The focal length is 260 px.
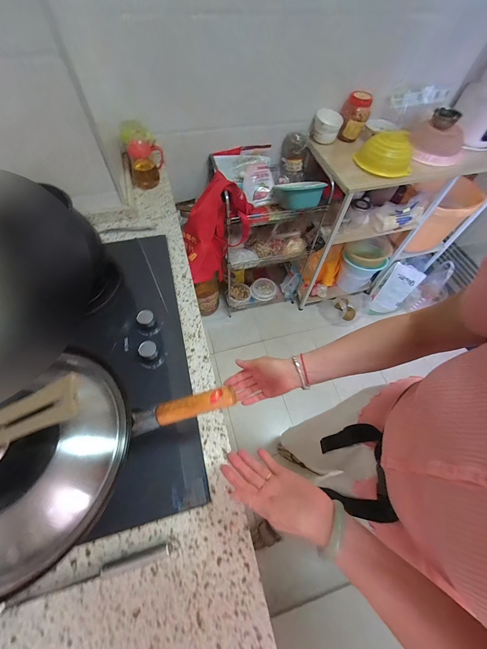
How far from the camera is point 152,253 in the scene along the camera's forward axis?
1062 mm

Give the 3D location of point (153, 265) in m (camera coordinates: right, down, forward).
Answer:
(-0.383, -0.252, 1.096)

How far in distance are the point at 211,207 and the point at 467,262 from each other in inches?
66.87

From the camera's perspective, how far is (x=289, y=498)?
344mm

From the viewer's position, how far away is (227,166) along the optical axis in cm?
110.2

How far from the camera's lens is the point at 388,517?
1.251ft

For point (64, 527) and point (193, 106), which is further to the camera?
point (193, 106)

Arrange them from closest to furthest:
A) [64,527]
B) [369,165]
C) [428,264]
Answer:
[64,527], [369,165], [428,264]

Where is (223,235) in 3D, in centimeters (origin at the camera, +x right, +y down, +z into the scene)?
(-8.2, -36.9, 106.2)

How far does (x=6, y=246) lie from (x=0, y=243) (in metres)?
0.016

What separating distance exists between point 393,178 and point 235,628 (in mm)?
1358

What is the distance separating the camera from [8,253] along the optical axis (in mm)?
802

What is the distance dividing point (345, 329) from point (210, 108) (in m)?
1.405

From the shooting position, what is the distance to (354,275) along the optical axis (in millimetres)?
1537

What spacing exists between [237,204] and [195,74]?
26.98 inches

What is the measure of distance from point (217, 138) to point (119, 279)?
38.31 inches

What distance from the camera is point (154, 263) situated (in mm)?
1094

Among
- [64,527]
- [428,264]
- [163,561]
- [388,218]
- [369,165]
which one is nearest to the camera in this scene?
[64,527]

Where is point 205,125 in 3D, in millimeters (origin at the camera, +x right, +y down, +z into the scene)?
(-203, -1055, 1360)

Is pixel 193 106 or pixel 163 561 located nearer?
pixel 163 561

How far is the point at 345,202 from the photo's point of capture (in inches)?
42.66

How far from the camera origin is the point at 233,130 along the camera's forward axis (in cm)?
128.5

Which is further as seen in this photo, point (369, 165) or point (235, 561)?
point (369, 165)
